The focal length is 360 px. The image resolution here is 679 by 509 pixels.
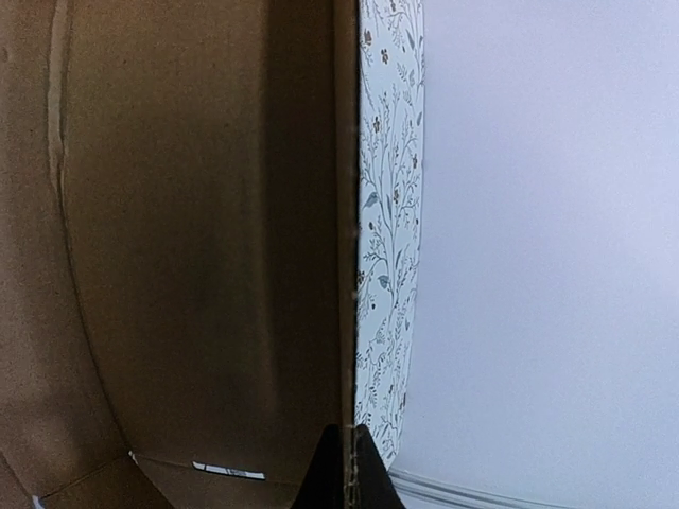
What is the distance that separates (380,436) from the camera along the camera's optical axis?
459 millimetres

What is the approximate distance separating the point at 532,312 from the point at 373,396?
23.3cm

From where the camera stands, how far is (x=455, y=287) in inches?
18.69

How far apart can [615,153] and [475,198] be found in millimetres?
194

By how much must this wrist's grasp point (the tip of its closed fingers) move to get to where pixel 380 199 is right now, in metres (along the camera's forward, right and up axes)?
(0.247, 0.036, 0.103)

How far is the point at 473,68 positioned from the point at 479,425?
516mm

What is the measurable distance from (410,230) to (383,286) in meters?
0.096

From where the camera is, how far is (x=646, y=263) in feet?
1.119

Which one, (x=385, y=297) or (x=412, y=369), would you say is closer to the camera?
(x=385, y=297)

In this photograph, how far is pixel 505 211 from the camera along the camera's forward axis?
0.421 m

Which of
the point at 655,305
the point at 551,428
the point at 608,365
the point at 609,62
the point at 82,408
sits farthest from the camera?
the point at 551,428

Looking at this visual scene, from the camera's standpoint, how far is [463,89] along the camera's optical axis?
0.410 metres

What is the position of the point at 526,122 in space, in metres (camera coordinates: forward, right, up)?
(0.383, 0.226, 0.159)

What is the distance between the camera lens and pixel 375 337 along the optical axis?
1.246ft

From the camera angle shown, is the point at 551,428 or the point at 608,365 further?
the point at 551,428

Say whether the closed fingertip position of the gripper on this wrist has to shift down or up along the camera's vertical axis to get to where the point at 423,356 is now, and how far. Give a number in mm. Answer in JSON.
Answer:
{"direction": "down", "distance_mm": 103}

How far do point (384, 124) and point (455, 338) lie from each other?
1.036ft

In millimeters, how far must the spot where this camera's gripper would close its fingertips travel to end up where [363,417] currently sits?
323

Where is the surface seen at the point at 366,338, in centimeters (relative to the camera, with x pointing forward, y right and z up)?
(35.6, 2.5, -8.6)

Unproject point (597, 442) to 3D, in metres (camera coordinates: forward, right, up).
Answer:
(0.405, 0.393, -0.291)

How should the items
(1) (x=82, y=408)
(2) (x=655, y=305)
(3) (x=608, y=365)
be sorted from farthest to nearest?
(3) (x=608, y=365) > (2) (x=655, y=305) > (1) (x=82, y=408)

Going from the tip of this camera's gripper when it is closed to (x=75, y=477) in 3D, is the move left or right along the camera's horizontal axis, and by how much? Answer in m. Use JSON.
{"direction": "left", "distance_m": 0.248}

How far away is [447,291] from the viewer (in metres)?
0.481

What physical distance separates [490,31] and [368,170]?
0.895 feet

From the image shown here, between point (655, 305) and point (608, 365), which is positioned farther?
point (608, 365)

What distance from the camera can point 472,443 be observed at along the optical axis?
1.668 ft

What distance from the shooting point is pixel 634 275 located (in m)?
0.351
